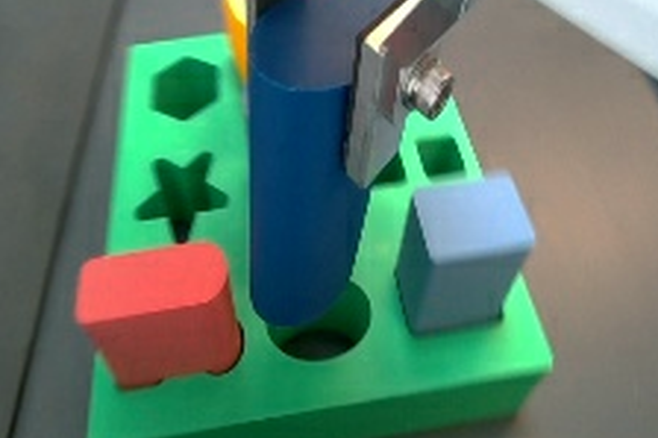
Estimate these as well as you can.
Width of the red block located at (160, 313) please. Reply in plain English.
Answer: I'd say 63 millimeters.
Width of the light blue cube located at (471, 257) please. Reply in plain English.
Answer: I'd say 64 millimeters.
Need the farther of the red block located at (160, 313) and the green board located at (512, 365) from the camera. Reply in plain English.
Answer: The green board lies farther out.
